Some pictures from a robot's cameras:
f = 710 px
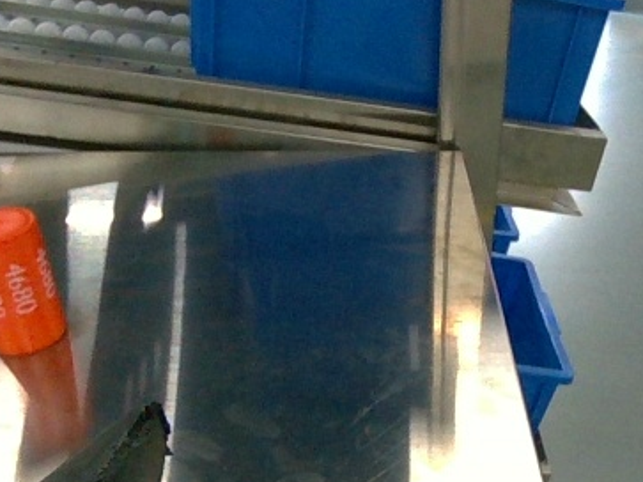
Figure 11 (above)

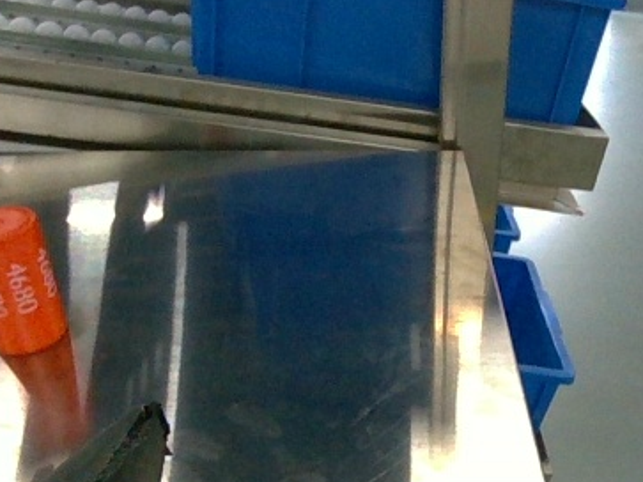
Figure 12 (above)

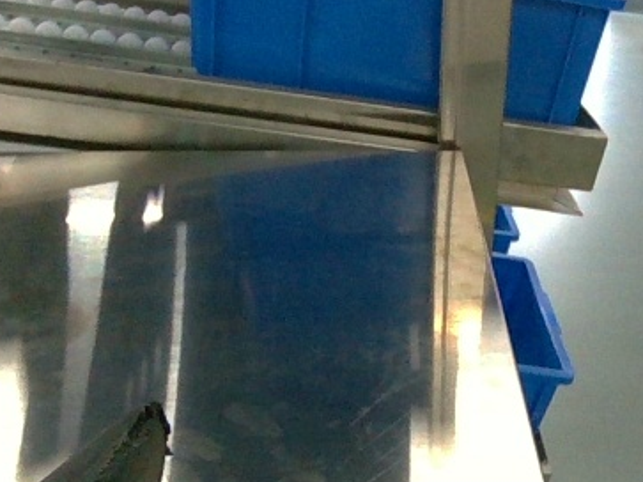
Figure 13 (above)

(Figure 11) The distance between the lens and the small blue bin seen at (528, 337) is 120.8 centimeters.
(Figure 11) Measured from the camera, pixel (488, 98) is 72.0 centimeters away.
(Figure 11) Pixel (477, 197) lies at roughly 77.9 centimeters from the camera.
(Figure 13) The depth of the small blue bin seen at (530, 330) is 120.6 centimeters.
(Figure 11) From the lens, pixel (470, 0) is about 67.6 centimeters away.
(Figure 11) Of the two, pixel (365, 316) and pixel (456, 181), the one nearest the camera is pixel (365, 316).
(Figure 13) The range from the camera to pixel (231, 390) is 42.9 centimeters.
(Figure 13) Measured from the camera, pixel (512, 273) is 132.8 centimeters away.
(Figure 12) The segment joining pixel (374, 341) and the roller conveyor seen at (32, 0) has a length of 91.3 centimeters.
